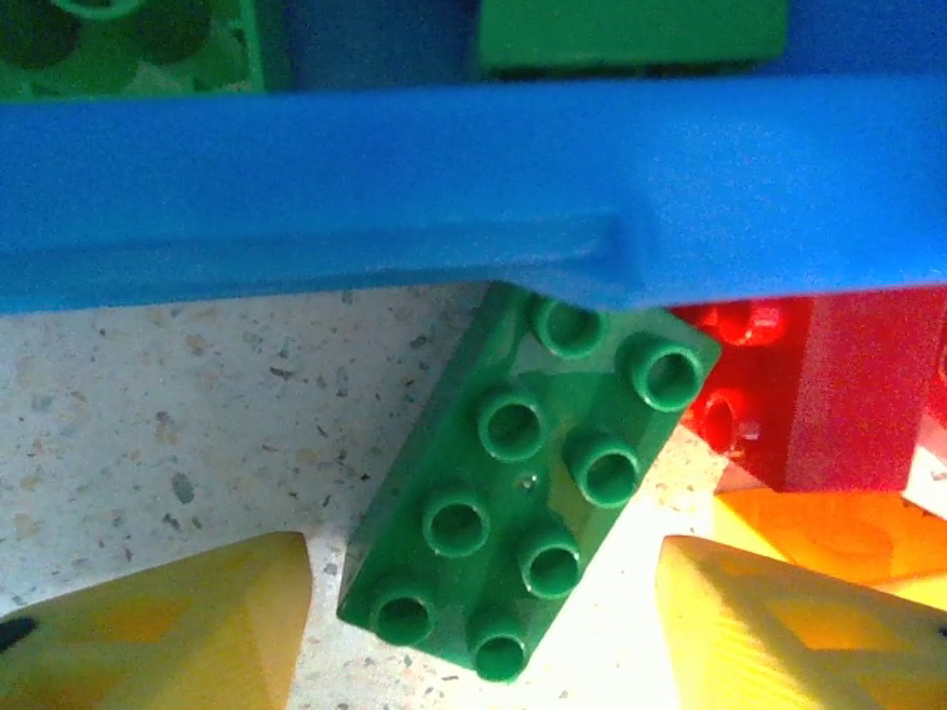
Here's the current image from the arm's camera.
For alignment with the red lego seen at 814,398, is a left correction of the hand required? Return a boolean.

false

Does the end effector need a leftward or rightward shift to align with the green lego seen at 554,410?

right

Needed: the hand-frame displacement taking the fingertips to the green brick seen at 527,36.

right 0.2 inches; up 3.0 inches; back 0.2 inches

How far does the camera sit from the red lego seen at 814,398?

2.9 inches

